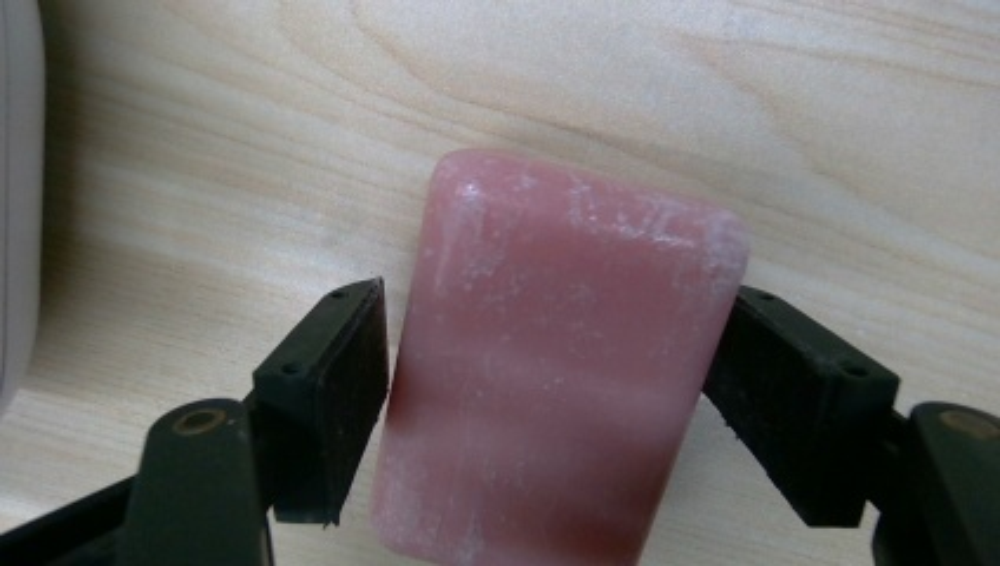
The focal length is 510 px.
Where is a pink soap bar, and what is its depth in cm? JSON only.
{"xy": [581, 265], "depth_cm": 6.8}
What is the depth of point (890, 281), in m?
0.107
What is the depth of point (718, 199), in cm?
10.6
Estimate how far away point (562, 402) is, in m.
0.072
